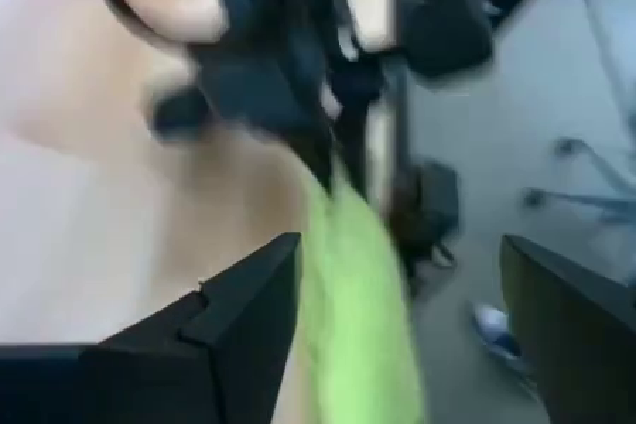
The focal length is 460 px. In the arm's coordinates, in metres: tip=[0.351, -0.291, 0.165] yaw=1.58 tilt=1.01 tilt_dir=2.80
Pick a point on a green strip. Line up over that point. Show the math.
Green strip: at (359, 304)
Where the gripper would land: (232, 361)
Offset right in the picture ≈ 0.065 m
Offset up in the picture ≈ 0.035 m
Picture right, in the arm's axes = (cos(yaw), sin(yaw)) = (cos(1.58), sin(1.58)) = (-0.009, 1.000)
Picture up, in the arm's axes = (-sin(yaw), cos(yaw)) = (-1.000, -0.009)
Move = offset right × picture right + offset up × picture up = 0.065 × (-0.009, 1.000) + 0.035 × (-1.000, -0.009) = (-0.036, 0.065) m
Target = tip + move = (0.351, -0.291) + (-0.036, 0.065) = (0.315, -0.226) m
Distance to move = √((-0.036)² + 0.065²) = 0.074 m
Lined up already (within 0.02 m)? 0.074 ≥ 0.02, so no
